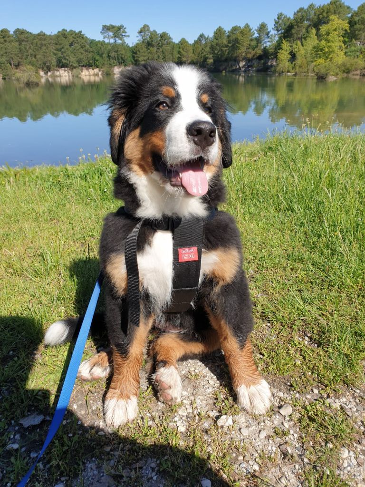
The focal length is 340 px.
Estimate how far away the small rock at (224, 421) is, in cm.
55.9
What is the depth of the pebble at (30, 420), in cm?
57.3
